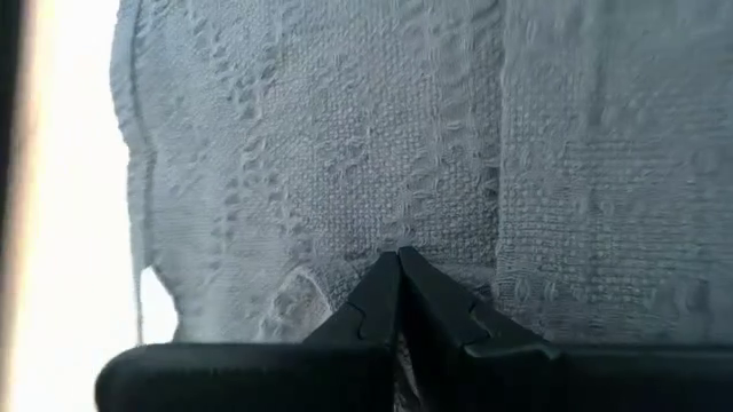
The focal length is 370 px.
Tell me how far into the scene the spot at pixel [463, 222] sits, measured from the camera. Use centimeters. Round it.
It's roughly 10cm from the lens.
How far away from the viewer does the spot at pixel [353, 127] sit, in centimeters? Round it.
It's roughly 11cm from the lens.
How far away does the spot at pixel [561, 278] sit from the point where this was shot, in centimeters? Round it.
Roughly 9cm.
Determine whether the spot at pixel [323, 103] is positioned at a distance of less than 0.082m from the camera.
no
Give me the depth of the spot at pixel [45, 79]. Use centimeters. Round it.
Roughly 15cm.
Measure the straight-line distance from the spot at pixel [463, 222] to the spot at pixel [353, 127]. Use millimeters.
Around 41mm.
